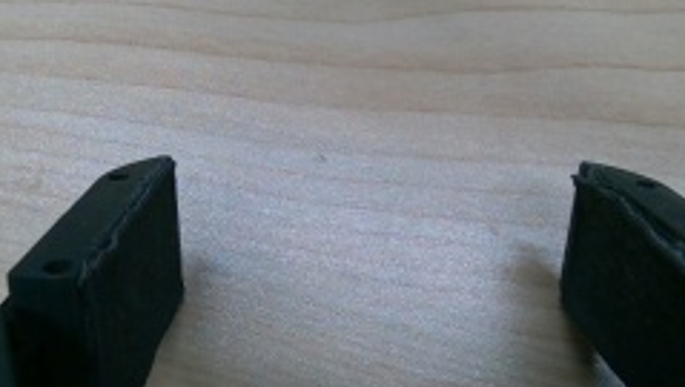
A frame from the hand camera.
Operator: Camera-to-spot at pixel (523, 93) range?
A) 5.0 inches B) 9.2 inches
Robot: A
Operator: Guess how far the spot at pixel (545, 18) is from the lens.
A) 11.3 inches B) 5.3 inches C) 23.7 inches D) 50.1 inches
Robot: B
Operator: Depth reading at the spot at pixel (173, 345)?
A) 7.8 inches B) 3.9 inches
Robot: B
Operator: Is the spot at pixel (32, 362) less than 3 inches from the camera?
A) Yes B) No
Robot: A
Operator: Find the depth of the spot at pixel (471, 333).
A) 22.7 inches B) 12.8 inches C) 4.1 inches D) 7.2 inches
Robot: C
